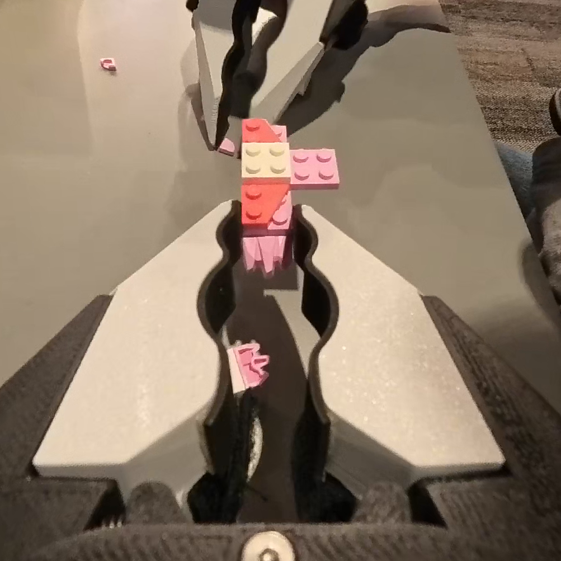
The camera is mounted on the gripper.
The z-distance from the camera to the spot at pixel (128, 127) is 23.2 cm.
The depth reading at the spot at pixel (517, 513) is 6.1 cm.
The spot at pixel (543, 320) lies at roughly 20.4 cm from the camera.
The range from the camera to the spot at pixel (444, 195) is 23.4 cm.
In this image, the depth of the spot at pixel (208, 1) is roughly 20.7 cm.
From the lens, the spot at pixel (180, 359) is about 8.1 cm away.
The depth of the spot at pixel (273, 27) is 28.2 cm.
